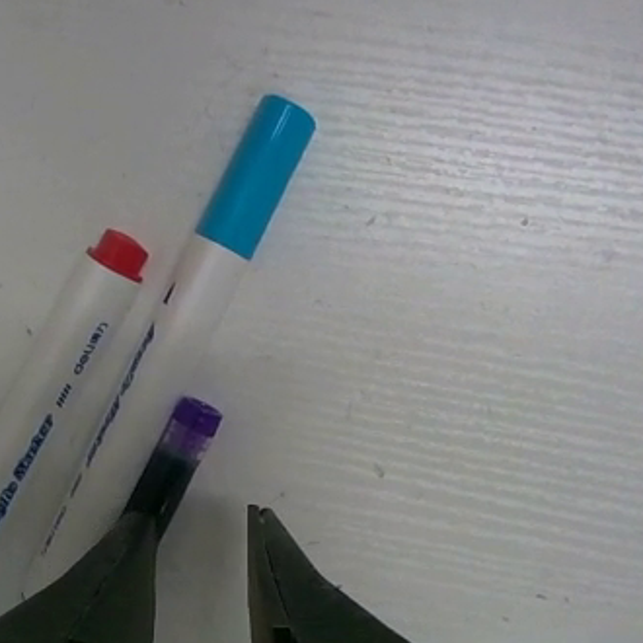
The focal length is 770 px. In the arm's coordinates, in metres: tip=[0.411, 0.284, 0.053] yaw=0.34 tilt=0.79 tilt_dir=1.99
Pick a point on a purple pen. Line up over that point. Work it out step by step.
Purple pen: pixel (191, 429)
Where the gripper would land: (210, 508)
Offset right in the picture: about -0.003 m
Offset up in the picture: about 0.017 m
Picture right, in the arm's axes = (cos(yaw), sin(yaw)) = (cos(0.34), sin(0.34)) = (0.943, 0.333)
Picture up, in the arm's axes = (-sin(yaw), cos(yaw)) = (-0.333, 0.943)
Move = offset right * picture right + offset up * picture up = -0.003 * (0.943, 0.333) + 0.017 * (-0.333, 0.943) = (-0.008, 0.015) m
Target = tip + move = (0.411, 0.284) + (-0.008, 0.015) = (0.403, 0.299) m
Length of the move = sqrt((-0.008)^2 + 0.015^2) = 0.017 m
Lined up to begin with (within 0.02 m)? 0.017 < 0.02, so yes
